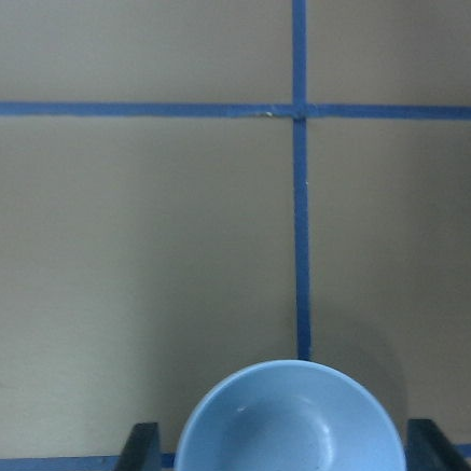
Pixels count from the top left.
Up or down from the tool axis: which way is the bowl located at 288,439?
Down.
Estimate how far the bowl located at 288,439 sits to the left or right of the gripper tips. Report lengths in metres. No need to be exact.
Right 0.02 m.
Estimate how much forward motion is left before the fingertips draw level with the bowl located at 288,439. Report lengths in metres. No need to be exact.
0.20 m.
